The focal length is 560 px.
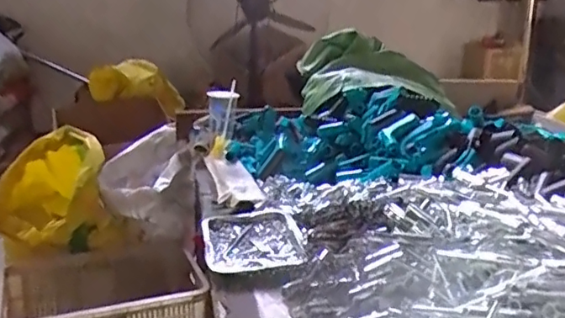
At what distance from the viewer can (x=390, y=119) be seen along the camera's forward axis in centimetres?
147.8

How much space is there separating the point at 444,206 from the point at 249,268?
36.8 centimetres

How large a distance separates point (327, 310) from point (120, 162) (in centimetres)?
111.6

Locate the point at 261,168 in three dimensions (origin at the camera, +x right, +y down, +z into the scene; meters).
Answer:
(-0.059, 0.027, 1.544)

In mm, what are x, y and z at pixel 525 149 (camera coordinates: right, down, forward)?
(479, -19, 1100)

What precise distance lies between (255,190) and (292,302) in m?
0.497

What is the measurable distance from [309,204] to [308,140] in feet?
1.121

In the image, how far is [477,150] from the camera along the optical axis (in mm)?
1221

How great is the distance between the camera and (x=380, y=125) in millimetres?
1477

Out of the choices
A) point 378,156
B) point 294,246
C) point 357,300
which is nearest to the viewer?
point 357,300

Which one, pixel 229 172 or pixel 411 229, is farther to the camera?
pixel 229 172

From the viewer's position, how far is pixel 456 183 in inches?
43.61

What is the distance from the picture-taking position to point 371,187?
1.239 meters

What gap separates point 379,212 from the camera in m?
1.090

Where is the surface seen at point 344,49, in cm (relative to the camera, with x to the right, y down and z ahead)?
(21.1, -37.4, 190.8)

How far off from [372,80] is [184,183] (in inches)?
27.17

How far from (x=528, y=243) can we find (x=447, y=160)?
0.568m

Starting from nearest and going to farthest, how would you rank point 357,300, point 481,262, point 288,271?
point 481,262, point 357,300, point 288,271

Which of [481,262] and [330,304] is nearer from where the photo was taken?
[481,262]

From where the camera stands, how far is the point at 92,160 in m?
1.717

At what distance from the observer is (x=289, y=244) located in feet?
3.576

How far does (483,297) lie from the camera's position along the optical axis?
643 mm

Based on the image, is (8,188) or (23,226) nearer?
(8,188)
